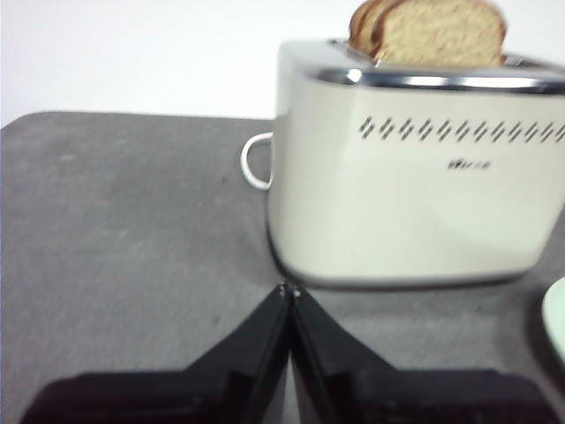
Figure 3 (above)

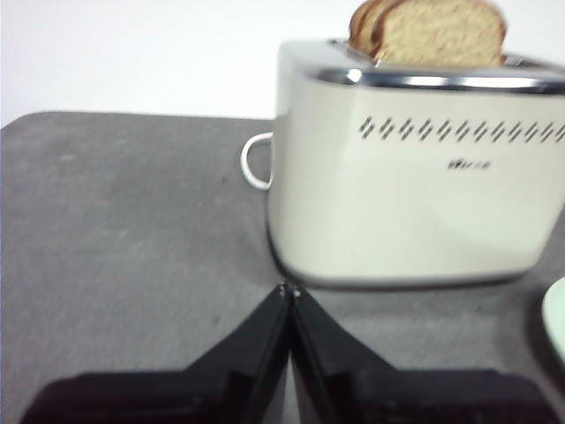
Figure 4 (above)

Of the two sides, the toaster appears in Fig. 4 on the right.
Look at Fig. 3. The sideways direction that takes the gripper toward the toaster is right.
